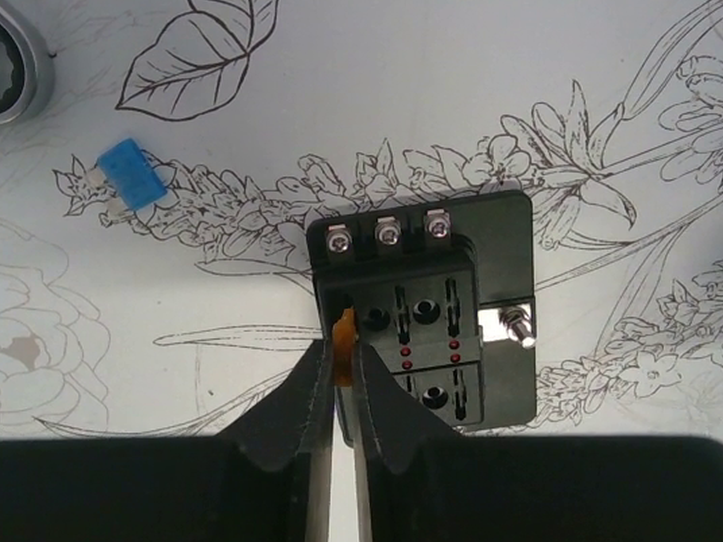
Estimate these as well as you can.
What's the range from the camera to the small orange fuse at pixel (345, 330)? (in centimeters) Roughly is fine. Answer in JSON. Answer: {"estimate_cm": 15}
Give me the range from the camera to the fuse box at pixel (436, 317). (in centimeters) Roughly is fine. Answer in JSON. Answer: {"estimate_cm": 16}
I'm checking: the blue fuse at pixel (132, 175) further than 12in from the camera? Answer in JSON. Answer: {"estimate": false}
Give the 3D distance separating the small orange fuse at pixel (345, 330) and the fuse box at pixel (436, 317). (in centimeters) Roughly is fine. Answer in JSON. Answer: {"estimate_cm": 3}
